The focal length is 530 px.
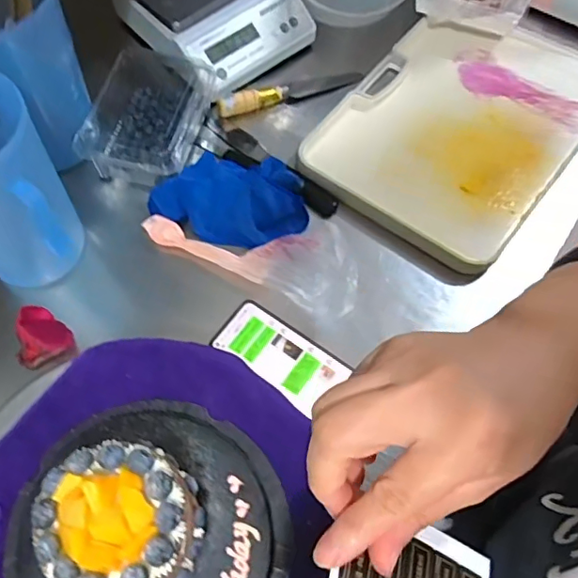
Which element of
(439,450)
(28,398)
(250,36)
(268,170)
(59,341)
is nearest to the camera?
(439,450)

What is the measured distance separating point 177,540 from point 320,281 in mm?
352

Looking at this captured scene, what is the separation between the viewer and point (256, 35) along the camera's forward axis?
75.9 cm

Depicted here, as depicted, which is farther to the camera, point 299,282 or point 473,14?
point 473,14

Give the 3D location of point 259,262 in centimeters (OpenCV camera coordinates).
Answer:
(-3.4, -2.8, 60.3)

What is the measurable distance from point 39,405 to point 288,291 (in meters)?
0.29

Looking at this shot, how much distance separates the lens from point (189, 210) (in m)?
0.64

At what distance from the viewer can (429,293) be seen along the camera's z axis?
2.053ft

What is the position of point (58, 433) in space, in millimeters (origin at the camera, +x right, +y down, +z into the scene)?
(-181, 114, 394)

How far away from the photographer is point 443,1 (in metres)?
0.78

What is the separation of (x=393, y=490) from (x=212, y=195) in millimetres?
488

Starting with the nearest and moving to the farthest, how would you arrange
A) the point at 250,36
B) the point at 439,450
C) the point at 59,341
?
the point at 439,450 < the point at 59,341 < the point at 250,36

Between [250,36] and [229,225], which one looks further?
[250,36]

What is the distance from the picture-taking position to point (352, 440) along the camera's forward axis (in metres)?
0.20

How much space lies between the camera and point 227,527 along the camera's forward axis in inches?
13.90

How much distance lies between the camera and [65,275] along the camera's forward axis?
2.000 feet

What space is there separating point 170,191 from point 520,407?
525 millimetres

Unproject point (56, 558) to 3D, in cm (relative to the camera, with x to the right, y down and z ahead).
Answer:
(-12.9, 15.0, 27.2)

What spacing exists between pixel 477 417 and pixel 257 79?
661 mm

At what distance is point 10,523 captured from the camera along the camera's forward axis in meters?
0.36

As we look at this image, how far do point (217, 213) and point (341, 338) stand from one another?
0.682ft

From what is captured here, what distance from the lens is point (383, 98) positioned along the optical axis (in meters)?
0.74

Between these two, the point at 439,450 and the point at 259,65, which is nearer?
the point at 439,450
